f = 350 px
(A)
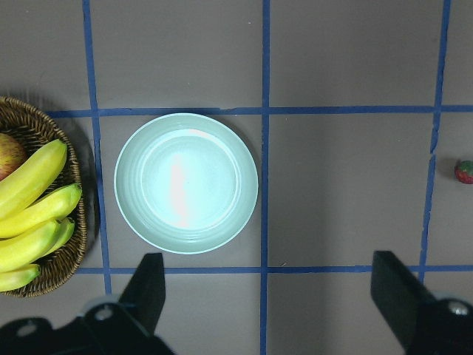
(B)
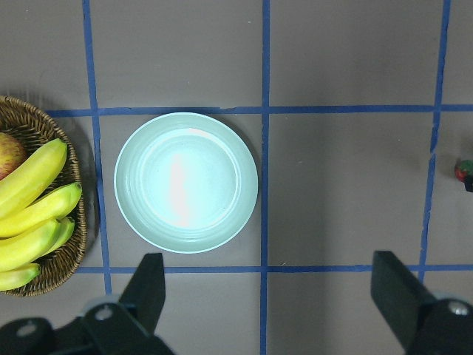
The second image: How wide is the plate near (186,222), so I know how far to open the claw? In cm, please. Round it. Around 20 cm
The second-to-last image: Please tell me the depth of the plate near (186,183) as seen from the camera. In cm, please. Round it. Around 50 cm
